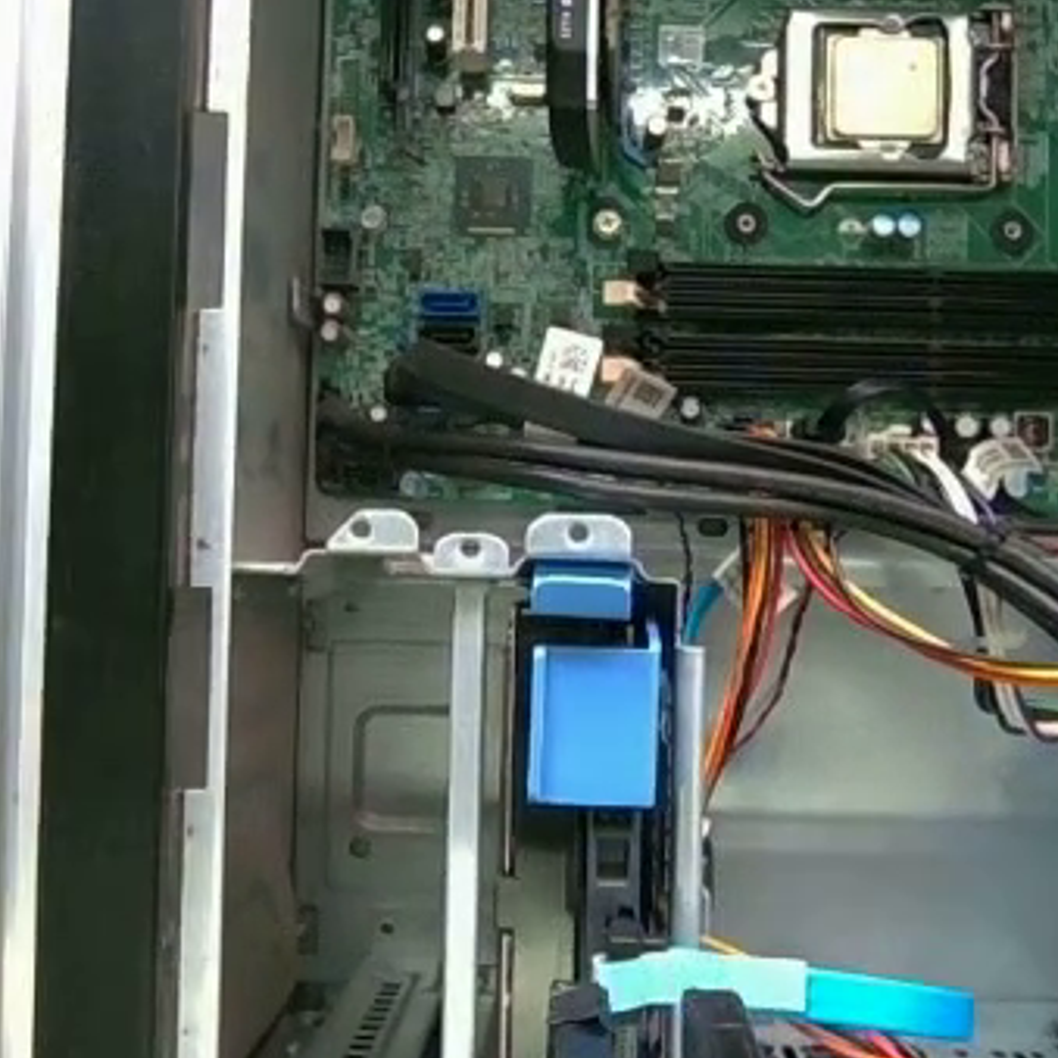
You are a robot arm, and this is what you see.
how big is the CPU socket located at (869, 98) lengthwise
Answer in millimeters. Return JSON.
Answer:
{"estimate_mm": 73}
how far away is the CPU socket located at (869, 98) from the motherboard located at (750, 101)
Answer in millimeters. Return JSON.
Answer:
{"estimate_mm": 33}
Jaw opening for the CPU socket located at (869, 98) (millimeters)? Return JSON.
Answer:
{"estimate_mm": 49}
